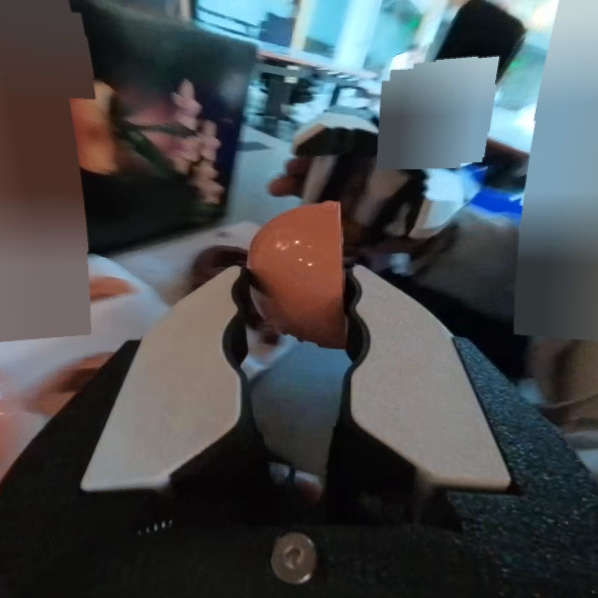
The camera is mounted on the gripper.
How far into the scene is the spot at (165, 82), counting from the camera? Answer in a sentence. Answer: The camera depth at the spot at (165, 82) is 30.3 centimetres.
I want to know how far the spot at (353, 440) is from the spot at (165, 82). Answer in a sentence. Answer: Between the spot at (353, 440) and the spot at (165, 82), the distance is 32.9 centimetres.
In this photo, does the spot at (506, 30) lie less than 40 centimetres from the point the shot was taken from? Answer: yes
What margin of depth does the spot at (239, 486) have over the spot at (229, 440)? Answer in a sentence. Answer: Along the optical axis, the spot at (239, 486) is offset behind the spot at (229, 440) by 12.1 centimetres.
Depth of the spot at (318, 260) from the viewer? Answer in a sentence. Answer: In this image, the depth of the spot at (318, 260) is roughly 11.9 centimetres.
Does the camera see the spot at (277, 156) at a greater distance than the spot at (353, 440)? Answer: yes
how far is it the spot at (506, 30) to the spot at (229, 440)
Answer in a sentence. Answer: From the spot at (506, 30) to the spot at (229, 440) it is 28.0 centimetres.
Checking: how far is the spot at (318, 260) from the spot at (277, 156)? Answer in a sentence. Answer: As the crow flies, the spot at (318, 260) to the spot at (277, 156) is 73.0 centimetres.
